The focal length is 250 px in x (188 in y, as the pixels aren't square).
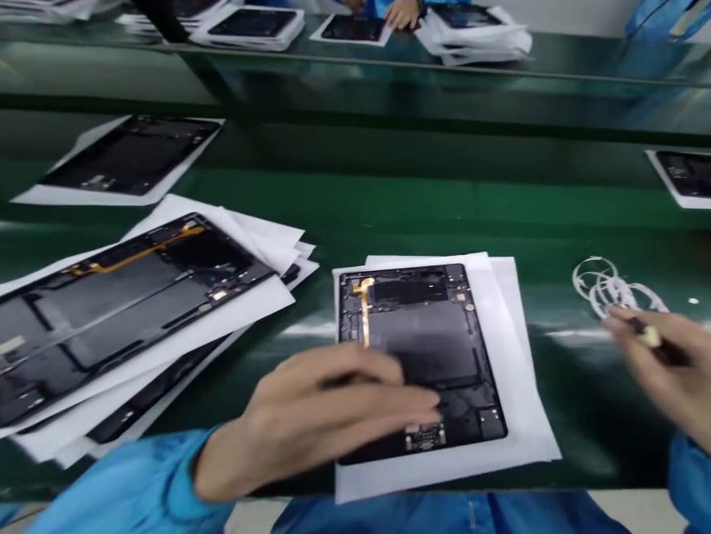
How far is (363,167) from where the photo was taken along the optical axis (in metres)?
0.973

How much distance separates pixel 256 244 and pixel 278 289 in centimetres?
8.4

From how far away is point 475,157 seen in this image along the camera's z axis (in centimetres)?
82.7

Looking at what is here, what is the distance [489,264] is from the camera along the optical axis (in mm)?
286

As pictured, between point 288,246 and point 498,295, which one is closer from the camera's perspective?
point 498,295

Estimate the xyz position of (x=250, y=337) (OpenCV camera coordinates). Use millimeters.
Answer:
(-113, 112, 368)

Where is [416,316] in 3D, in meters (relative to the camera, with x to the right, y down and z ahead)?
(0.071, 0.077, 0.286)

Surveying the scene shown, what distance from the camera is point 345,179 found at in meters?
0.494

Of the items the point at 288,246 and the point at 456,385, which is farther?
the point at 288,246

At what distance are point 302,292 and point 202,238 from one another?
0.137 metres

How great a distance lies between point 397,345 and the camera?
0.279m

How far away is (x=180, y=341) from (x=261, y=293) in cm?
8.7

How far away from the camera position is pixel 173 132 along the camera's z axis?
57.3 centimetres

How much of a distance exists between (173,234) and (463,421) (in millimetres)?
420

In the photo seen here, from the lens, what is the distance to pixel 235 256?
351 millimetres

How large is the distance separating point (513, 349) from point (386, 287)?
17.5cm

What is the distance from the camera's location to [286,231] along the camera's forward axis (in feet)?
1.174

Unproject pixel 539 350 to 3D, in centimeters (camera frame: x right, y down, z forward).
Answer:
(25.5, 16.2, 29.7)

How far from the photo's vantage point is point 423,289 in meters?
0.298

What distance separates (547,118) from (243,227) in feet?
3.938
